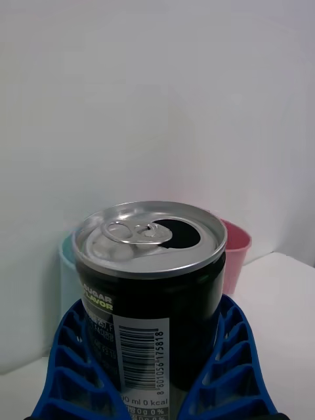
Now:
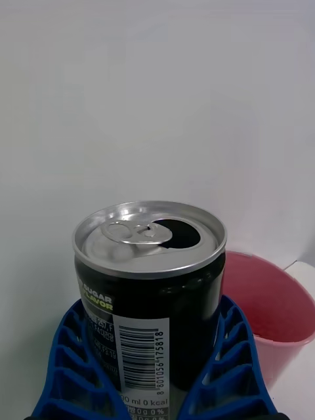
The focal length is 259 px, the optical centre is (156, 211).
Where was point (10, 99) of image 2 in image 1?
[40, 81]
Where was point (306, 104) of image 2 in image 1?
[237, 102]
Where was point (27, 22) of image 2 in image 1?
[49, 45]
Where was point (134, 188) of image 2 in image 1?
[110, 145]
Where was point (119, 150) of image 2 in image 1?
[99, 118]
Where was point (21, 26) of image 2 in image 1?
[46, 47]
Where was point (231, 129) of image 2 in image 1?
[177, 114]
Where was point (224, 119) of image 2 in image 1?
[170, 106]
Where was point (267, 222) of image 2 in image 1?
[228, 198]
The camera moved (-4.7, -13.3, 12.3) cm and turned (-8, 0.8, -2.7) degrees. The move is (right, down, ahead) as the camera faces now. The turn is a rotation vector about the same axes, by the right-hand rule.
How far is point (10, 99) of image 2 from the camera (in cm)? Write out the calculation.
Same point in image 1: (40, 81)
Lens distortion: small
Corrected for the turn = (40, 81) rotated by (8, -0.8, 2.7) degrees = (33, 25)
Parallax in y = 25 - 99 = -74 px
Pixels from centre = 25 - 211 = -186 px
Depth = (focal length * move down - pixels from centre * move ahead) / parallax = (259 * (-13.3) - (-186) * 12.3) / (-74) = (-3444.7 - (-2287.8)) / (-74) = -1156.9 / (-74) = 15.6 cm
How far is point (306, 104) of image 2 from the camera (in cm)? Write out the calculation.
Same point in image 1: (237, 102)
Lens distortion: small
Corrected for the turn = (237, 102) rotated by (8, -0.8, 2.7) degrees = (245, 61)
Parallax in x = 245 - 306 = -61 px
Pixels from centre = 245 - 156 = 89 px
Depth = (focal length * move right - pixels from centre * move ahead) / parallax = (259 * (-4.7) - 89 * 12.3) / (-61) = (-1217.3 - 1094.7) / (-61) = -2312 / (-61) = 37.9 cm
